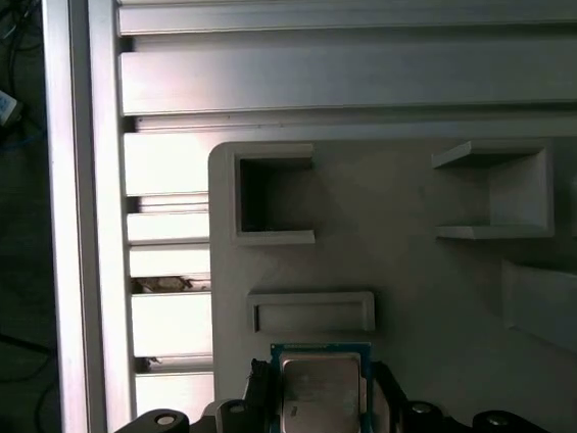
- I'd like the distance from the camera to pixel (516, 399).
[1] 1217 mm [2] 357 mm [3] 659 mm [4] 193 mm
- 4
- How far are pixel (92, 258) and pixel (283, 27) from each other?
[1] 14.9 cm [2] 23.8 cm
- 1
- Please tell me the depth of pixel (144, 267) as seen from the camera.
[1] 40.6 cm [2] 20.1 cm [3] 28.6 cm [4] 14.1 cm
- 2
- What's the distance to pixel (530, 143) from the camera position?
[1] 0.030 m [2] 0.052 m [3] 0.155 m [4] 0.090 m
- 3
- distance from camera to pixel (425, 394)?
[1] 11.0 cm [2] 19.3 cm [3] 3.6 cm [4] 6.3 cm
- 2
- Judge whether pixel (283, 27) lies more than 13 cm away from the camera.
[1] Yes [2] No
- 1
